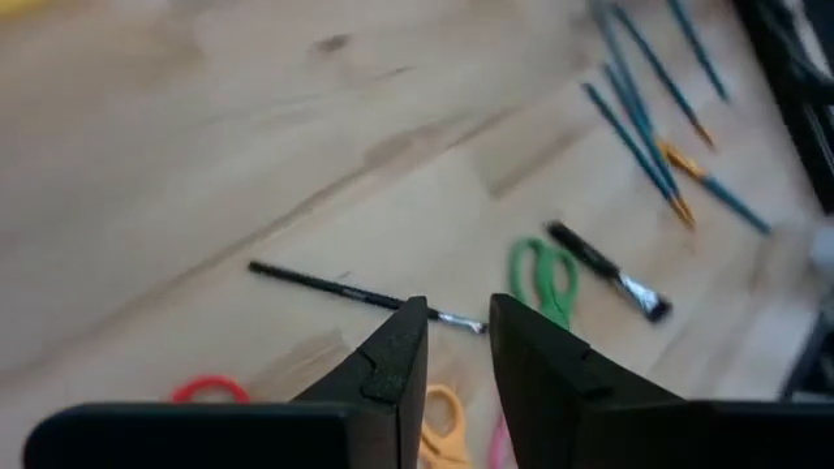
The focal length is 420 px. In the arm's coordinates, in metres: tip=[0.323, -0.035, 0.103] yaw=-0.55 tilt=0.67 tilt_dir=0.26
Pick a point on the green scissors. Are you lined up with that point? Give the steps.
Green scissors: at (544, 276)
Where the gripper would land if lowered straight down: (328, 301)
Error right in the image: about 0.144 m
Error up in the image: about 0.014 m
Image right, in the arm's axes = (cos(yaw), sin(yaw)) = (cos(-0.55), sin(-0.55)) = (0.853, -0.523)
Image up, in the arm's axes = (-sin(yaw), cos(yaw)) = (0.523, 0.853)
Move = error right * image right + error up * image up = 0.144 * (0.853, -0.523) + 0.014 * (0.523, 0.853) = (0.130, -0.063) m
Goal = tip + move = (0.323, -0.035) + (0.130, -0.063) = (0.453, -0.098) m
Distance to move = sqrt(0.130^2 + (-0.063)^2) = 0.144 m
Lined up (within 0.02 m)? 0.144 >= 0.02, so no
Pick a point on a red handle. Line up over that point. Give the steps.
Red handle: at (210, 390)
Where the gripper would land if lowered straight down: (328, 301)
Error right in the image: about -0.053 m
Error up in the image: about -0.037 m
Image right, in the arm's axes = (cos(yaw), sin(yaw)) = (cos(-0.55), sin(-0.55)) = (0.853, -0.523)
Image up, in the arm's axes = (-sin(yaw), cos(yaw)) = (0.523, 0.853)
Move = error right * image right + error up * image up = -0.053 * (0.853, -0.523) + (-0.037) * (0.523, 0.853) = (-0.065, -0.004) m
Goal = tip + move = (0.323, -0.035) + (-0.065, -0.004) = (0.258, -0.039) m
Distance to move = sqrt((-0.065)^2 + (-0.004)^2) = 0.065 m
Already lined up (within 0.02 m)? 0.065 >= 0.02, so no
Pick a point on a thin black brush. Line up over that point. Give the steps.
Thin black brush: at (366, 296)
Where the gripper would land if lowered straight down: (328, 301)
Error right in the image: about 0.020 m
Error up in the image: about 0.003 m
Image right, in the arm's axes = (cos(yaw), sin(yaw)) = (cos(-0.55), sin(-0.55)) = (0.853, -0.523)
Image up, in the arm's axes = (-sin(yaw), cos(yaw)) = (0.523, 0.853)
Move = error right * image right + error up * image up = 0.020 * (0.853, -0.523) + 0.003 * (0.523, 0.853) = (0.019, -0.008) m
Goal = tip + move = (0.323, -0.035) + (0.019, -0.008) = (0.342, -0.043) m
Distance to move = sqrt(0.019^2 + (-0.008)^2) = 0.021 m
Already lined up (within 0.02 m)? 0.021 >= 0.02, so no
